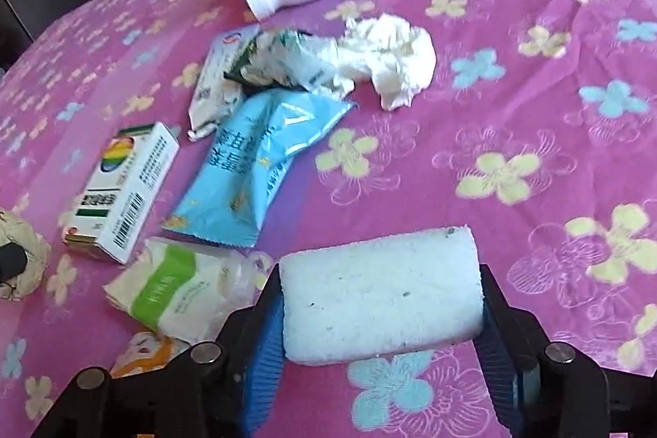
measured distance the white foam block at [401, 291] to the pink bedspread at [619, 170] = 15.1 centimetres
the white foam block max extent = 5.1 centimetres
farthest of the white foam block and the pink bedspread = the pink bedspread
